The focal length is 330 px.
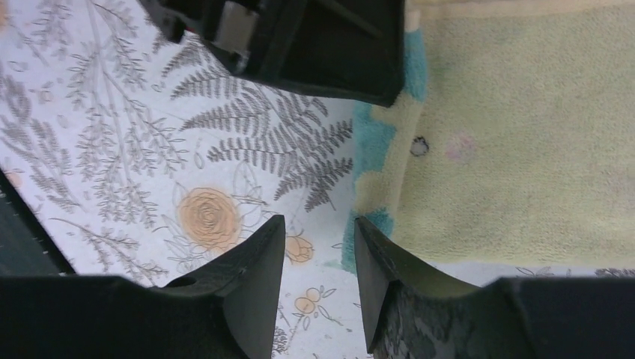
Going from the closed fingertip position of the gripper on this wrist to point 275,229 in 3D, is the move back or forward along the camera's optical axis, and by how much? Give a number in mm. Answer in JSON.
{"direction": "back", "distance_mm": 29}

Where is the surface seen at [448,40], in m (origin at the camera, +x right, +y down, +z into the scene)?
(0.056, -0.063, 0.141)

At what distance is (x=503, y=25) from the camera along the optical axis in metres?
0.138

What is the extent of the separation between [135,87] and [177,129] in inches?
1.28

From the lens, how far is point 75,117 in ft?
0.635

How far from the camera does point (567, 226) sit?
0.152 metres

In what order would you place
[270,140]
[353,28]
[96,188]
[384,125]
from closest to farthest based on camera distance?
[353,28]
[384,125]
[270,140]
[96,188]

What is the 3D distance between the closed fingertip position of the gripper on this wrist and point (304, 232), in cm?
4.4

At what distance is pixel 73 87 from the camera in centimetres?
18.9

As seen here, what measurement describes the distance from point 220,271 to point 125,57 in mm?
158

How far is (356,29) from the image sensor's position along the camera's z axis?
10.3 cm

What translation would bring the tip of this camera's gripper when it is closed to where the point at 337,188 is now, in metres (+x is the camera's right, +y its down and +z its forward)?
(0.010, -0.015, 0.031)

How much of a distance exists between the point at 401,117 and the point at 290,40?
0.258ft

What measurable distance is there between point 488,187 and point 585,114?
5.0cm

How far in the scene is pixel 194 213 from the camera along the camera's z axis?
19.8 centimetres

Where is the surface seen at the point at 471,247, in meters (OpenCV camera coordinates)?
(0.075, 0.032, 0.161)

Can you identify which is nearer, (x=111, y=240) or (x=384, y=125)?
(x=384, y=125)

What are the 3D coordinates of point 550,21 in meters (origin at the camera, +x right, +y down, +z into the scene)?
(0.096, -0.068, 0.135)

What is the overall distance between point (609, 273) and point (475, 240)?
0.214 feet

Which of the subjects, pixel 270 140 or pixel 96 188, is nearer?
pixel 270 140

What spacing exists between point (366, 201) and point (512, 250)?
0.253 feet

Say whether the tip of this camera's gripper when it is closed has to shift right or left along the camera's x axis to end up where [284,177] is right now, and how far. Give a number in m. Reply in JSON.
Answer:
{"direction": "left", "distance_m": 0.020}

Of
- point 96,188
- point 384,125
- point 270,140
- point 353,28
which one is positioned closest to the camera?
point 353,28

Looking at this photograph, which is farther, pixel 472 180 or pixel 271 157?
pixel 271 157

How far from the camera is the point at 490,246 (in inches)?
6.27

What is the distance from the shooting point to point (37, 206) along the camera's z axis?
0.215 metres

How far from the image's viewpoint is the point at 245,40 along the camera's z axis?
0.069 meters
